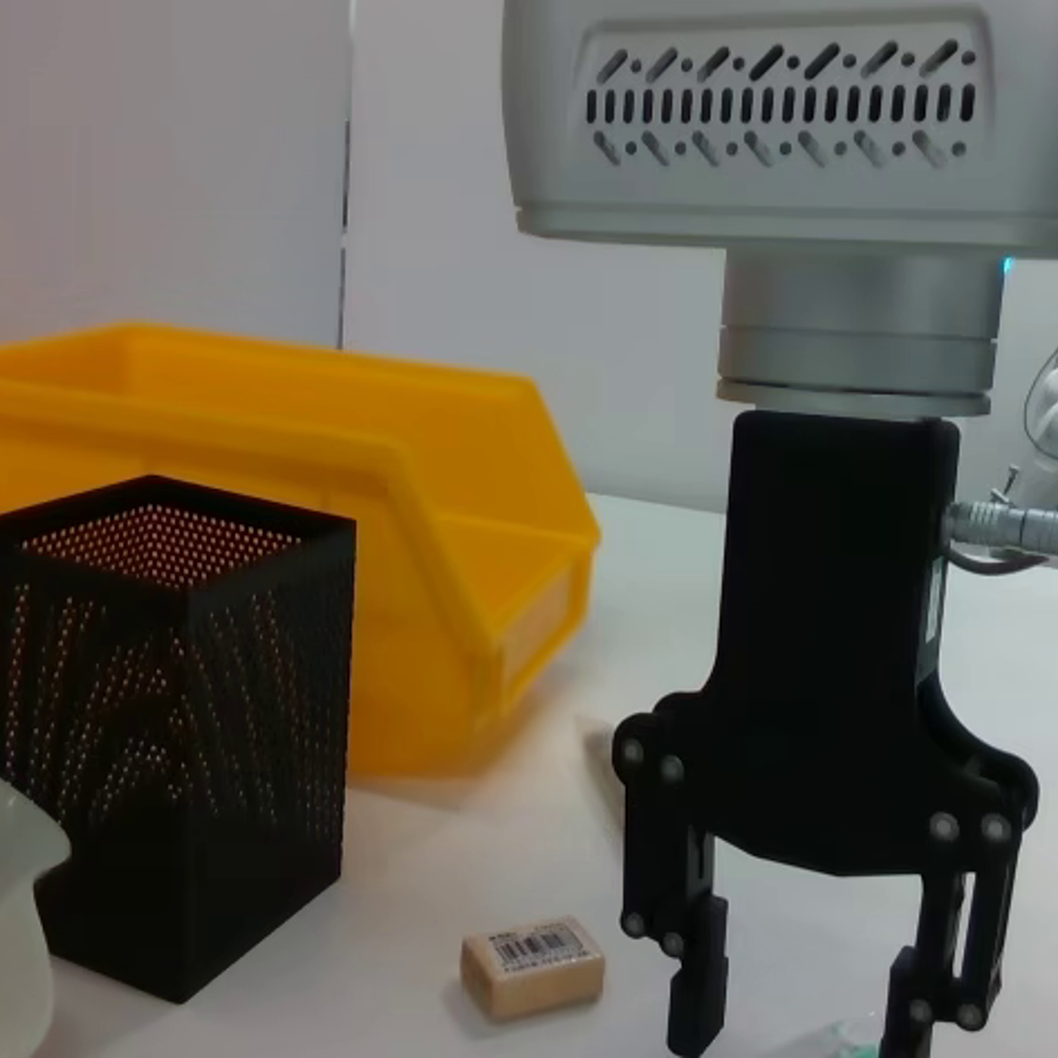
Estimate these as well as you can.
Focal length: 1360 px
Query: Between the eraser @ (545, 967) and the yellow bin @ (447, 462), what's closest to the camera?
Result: eraser
